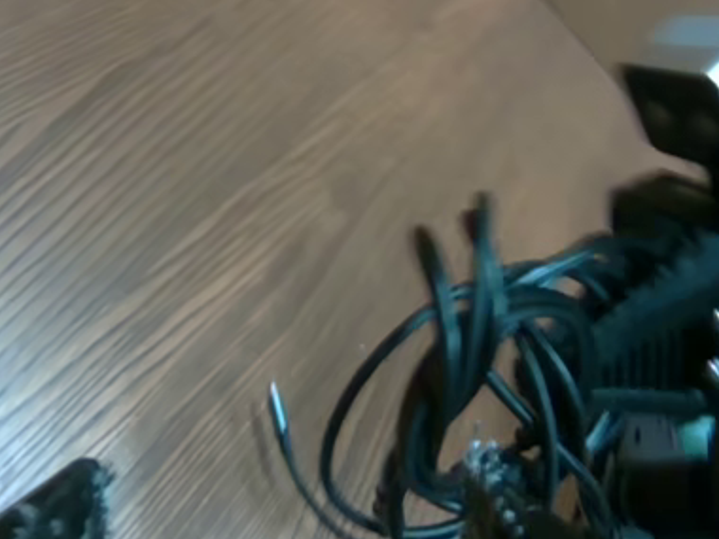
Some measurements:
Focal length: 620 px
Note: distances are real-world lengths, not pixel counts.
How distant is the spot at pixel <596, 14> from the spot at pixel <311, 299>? 62.8 cm
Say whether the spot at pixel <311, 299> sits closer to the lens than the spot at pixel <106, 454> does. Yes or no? no
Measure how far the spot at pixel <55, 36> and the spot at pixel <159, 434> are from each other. 27.3 cm
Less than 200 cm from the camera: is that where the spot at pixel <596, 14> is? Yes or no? yes
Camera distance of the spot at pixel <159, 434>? 33.9 cm
